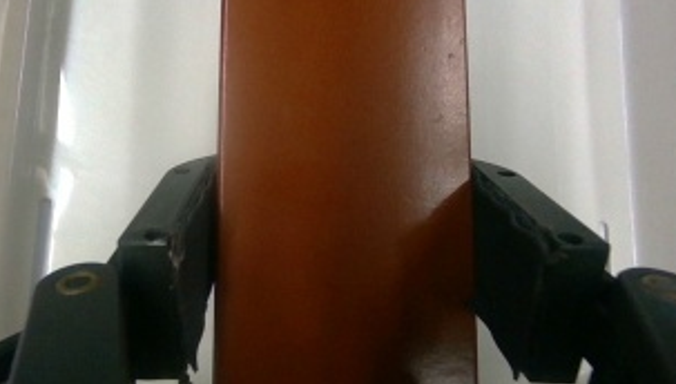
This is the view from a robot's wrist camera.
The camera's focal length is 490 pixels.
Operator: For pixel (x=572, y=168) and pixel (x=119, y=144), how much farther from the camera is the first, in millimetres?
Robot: Approximately 35mm.
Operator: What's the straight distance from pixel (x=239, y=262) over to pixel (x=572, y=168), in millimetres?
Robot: Approximately 129mm.
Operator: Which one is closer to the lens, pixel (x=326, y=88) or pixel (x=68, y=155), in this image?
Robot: Pixel (x=326, y=88).
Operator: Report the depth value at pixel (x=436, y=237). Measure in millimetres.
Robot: Approximately 87mm.
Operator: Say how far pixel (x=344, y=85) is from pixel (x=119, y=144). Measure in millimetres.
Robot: Approximately 81mm.
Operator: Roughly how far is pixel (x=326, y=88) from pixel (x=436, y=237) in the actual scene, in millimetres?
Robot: Approximately 32mm.
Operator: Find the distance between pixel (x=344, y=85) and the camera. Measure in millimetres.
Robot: Approximately 85mm.
